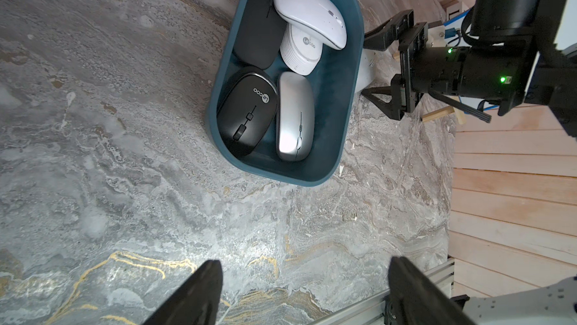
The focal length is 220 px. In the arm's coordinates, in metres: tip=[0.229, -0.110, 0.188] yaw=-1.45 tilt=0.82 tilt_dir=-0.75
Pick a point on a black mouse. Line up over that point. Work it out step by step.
Black mouse: pixel (247, 109)
Where the gripper would land: (201, 196)
Gap right in the picture: about 0.037 m
Gap up in the picture: about 0.085 m
Picture right, in the arm's axes = (cos(yaw), sin(yaw)) = (cos(-1.45), sin(-1.45)) = (0.121, -0.993)
Picture up, in the arm's axes = (-sin(yaw), cos(yaw)) = (0.993, 0.121)
Move = gap right * picture right + gap up * picture up = 0.037 * (0.121, -0.993) + 0.085 * (0.993, 0.121) = (0.089, -0.026) m
New position = tip + move = (0.229, -0.110) + (0.089, -0.026) = (0.318, -0.136) m
Length of the move = sqrt(0.089^2 + (-0.026)^2) = 0.093 m
Lined up already (within 0.02 m)? 0.093 >= 0.02, so no
